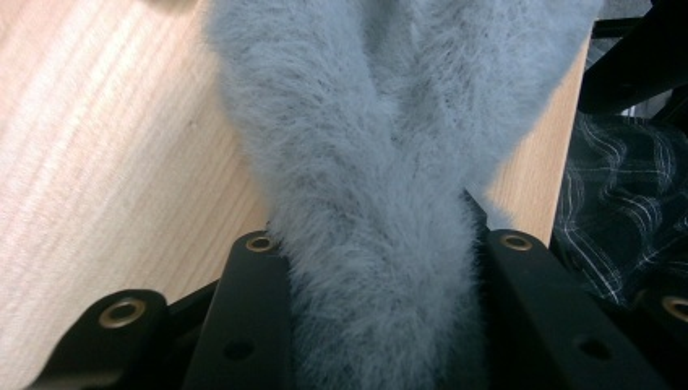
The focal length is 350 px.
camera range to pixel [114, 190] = 11.3 cm
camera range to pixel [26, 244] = 10.4 cm
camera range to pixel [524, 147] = 16.9 cm
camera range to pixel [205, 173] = 12.3 cm
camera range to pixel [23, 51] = 11.2 cm
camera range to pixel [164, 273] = 11.4 cm
